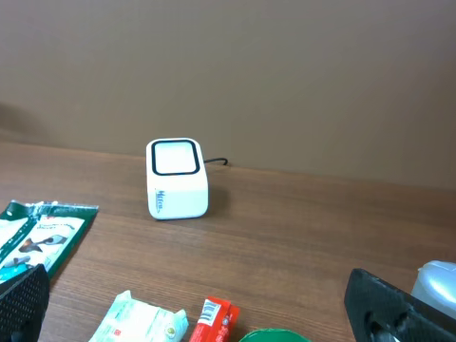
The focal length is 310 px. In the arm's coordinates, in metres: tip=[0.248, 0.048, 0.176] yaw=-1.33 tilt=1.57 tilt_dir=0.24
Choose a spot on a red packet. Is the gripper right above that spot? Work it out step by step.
Red packet: at (218, 317)
Going straight down, the gripper lands: below the picture
Error right in the picture ≈ 0.021 m
Error up in the picture ≈ 0.118 m
Picture right, in the arm's axes = (cos(yaw), sin(yaw)) = (cos(-1.33), sin(-1.33)) = (0.238, -0.971)
Picture up, in the arm's axes = (-sin(yaw), cos(yaw)) = (0.971, 0.238)
Move = error right × picture right + error up × picture up = 0.021 × (0.238, -0.971) + 0.118 × (0.971, 0.238) = (0.120, 0.008) m
Target = tip + move = (0.248, 0.048) + (0.120, 0.008) = (0.368, 0.056) m
Length of the move = √(0.120² + 0.008²) = 0.120 m
Lined up (within 0.02 m)? 0.120 ≥ 0.02, so no
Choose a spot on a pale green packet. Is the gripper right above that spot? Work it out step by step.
Pale green packet: at (138, 322)
Going straight down, the gripper lands: below the picture
Error right in the picture ≈ -0.048 m
Error up in the picture ≈ 0.113 m
Picture right, in the arm's axes = (cos(yaw), sin(yaw)) = (cos(-1.33), sin(-1.33)) = (0.238, -0.971)
Picture up, in the arm's axes = (-sin(yaw), cos(yaw)) = (0.971, 0.238)
Move = error right × picture right + error up × picture up = -0.048 × (0.238, -0.971) + 0.113 × (0.971, 0.238) = (0.098, 0.074) m
Target = tip + move = (0.248, 0.048) + (0.098, 0.074) = (0.346, 0.122) m
Length of the move = √(0.098² + 0.074²) = 0.123 m
Lined up (within 0.02 m)? 0.123 ≥ 0.02, so no
